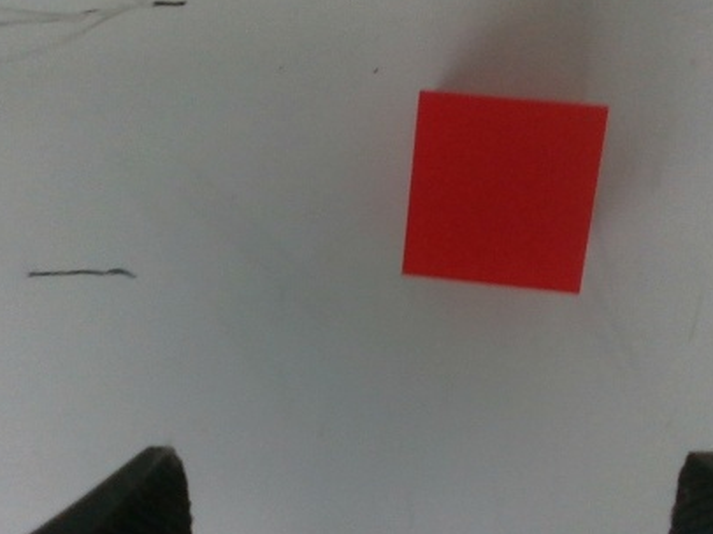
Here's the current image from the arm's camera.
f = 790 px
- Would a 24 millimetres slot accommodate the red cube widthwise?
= No
